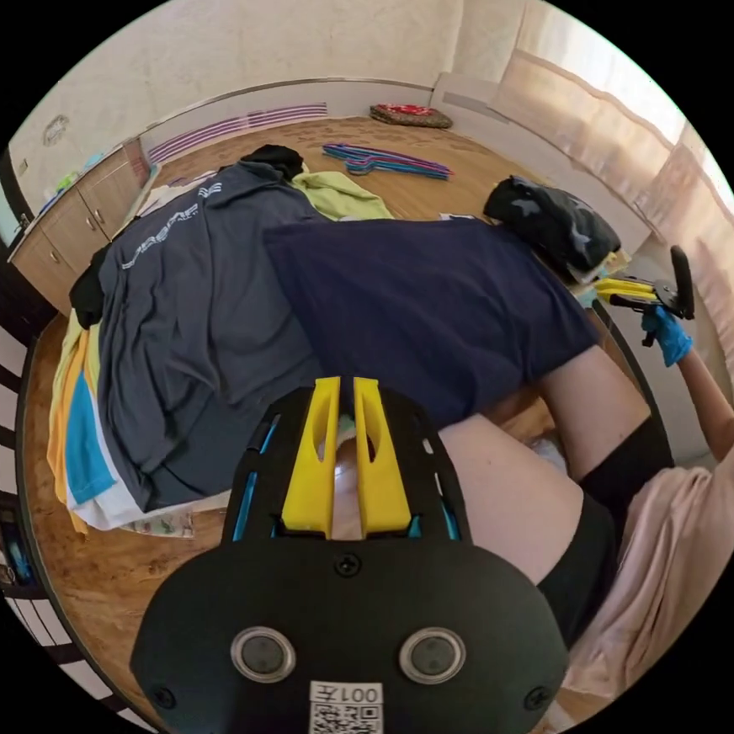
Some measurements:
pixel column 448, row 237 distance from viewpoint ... 379 mm
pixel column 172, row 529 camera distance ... 341 mm
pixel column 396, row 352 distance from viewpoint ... 256 mm
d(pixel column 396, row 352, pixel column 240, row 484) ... 212 mm
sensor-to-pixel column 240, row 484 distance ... 65 mm
